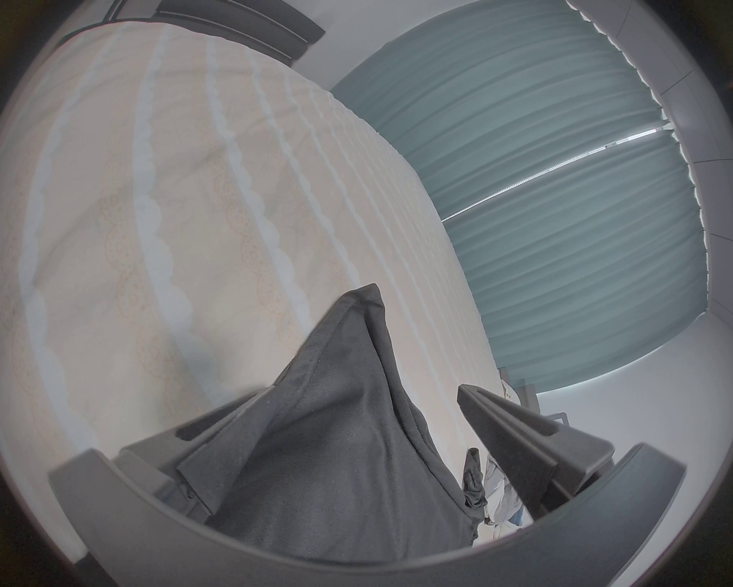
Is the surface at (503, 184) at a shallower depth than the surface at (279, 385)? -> No.
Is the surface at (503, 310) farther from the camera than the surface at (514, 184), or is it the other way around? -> The surface at (503, 310) is farther.
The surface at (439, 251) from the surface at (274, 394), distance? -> About 667 mm.
